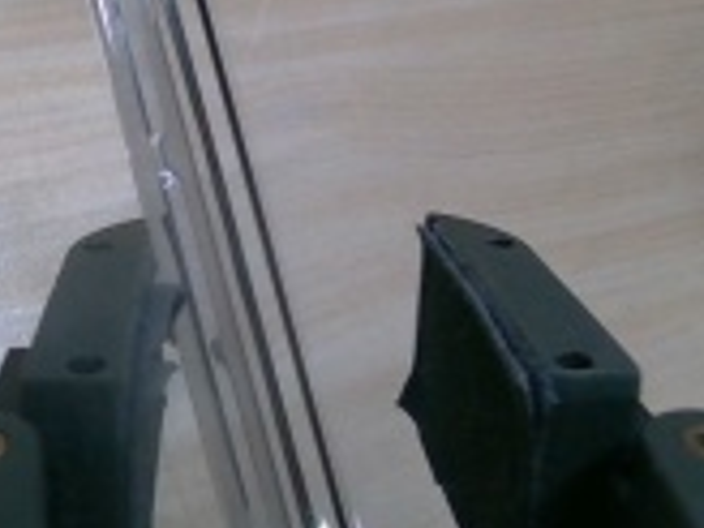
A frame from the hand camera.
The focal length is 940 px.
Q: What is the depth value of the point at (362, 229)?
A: Roughly 0.150 m.
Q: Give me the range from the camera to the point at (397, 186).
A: Approximately 0.157 m.
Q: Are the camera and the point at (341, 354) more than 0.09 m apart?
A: Yes.
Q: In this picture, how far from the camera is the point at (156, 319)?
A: It's about 0.085 m away.
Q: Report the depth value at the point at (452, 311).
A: Approximately 0.091 m.
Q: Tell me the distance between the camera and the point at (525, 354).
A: Depth: 0.079 m.
